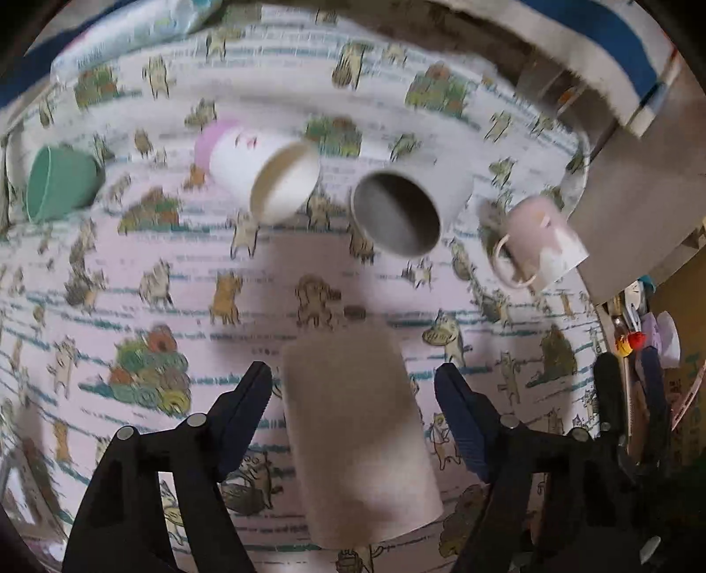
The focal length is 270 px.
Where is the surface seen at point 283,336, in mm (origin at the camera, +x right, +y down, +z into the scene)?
(-48, 30, 185)

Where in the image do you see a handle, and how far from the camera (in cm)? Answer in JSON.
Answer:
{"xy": [498, 262], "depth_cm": 27.1}

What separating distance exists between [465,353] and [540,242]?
14.4 centimetres

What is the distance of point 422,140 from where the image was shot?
0.923 ft

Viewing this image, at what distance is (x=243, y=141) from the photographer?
0.17m

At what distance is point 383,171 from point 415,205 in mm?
89

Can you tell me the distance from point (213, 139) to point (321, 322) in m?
0.18

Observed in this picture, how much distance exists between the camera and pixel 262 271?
0.674 feet

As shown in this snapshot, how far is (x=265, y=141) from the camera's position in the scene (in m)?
0.17

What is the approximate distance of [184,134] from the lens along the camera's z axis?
22.4 centimetres

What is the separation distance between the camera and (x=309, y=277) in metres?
0.21

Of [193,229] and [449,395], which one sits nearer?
[449,395]

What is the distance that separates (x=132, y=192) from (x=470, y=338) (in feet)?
1.22

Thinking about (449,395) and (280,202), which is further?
(280,202)

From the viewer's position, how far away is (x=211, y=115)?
0.21m

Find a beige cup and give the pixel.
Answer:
(357, 436)

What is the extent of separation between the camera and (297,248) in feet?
0.73

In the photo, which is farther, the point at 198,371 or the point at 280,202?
the point at 280,202

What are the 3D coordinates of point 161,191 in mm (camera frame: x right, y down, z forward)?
(-199, -109, 218)
